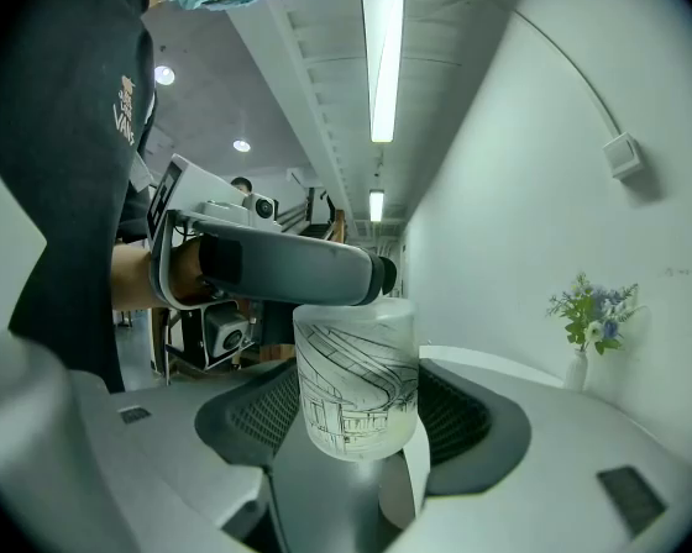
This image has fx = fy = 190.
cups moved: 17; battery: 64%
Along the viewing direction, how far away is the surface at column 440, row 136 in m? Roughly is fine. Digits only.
1.7
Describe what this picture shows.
A wide-angle view of a white room shows a gripper at a frosted cup with a line drawing on it, with a person in dark clothes on the left and a vase of flowers by the wall on the right.
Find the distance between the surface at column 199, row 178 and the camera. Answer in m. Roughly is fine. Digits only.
0.1
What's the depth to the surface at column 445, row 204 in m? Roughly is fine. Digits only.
1.7
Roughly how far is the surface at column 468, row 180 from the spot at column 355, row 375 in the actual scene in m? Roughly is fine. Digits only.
1.6
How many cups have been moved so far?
17 cups
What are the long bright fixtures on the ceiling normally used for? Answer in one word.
Lighting
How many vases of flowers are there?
Just one
